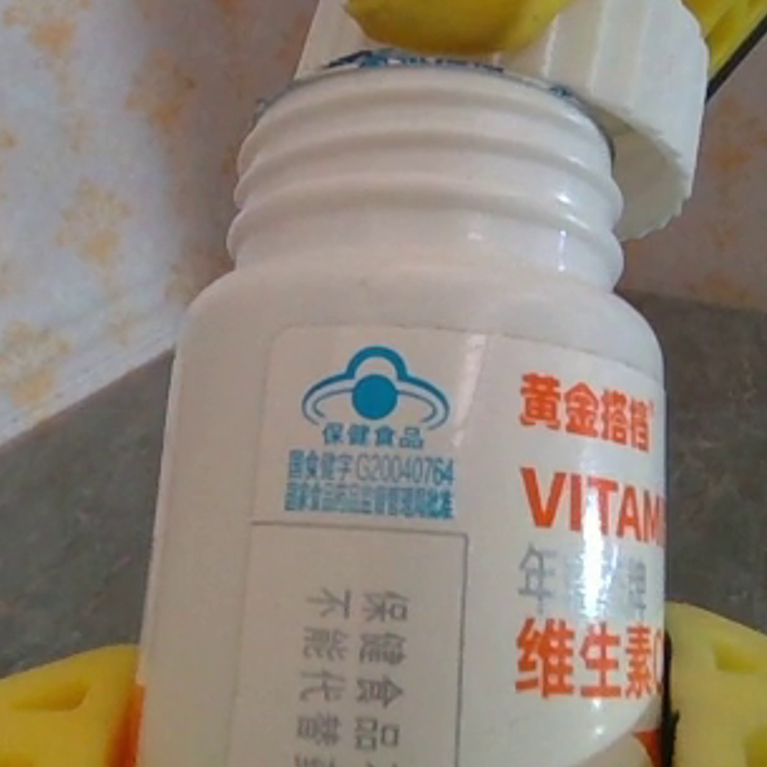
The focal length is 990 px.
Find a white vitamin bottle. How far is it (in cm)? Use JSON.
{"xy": [433, 436], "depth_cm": 6.6}
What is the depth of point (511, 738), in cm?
6.3
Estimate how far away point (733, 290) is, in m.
0.69
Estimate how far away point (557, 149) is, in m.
0.08
